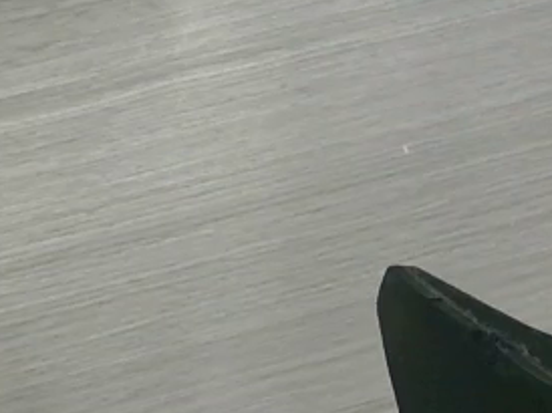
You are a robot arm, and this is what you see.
Give the depth of the point at column 283, row 345 relative to the camera. In inches, please.
Answer:
13.9 in
Say the depth of the point at column 349, row 301. In inches, please.
Answer:
13.8 in
Which object lies further away from the lens, the point at column 27, row 23 or the point at column 488, row 208?
Answer:
The point at column 488, row 208
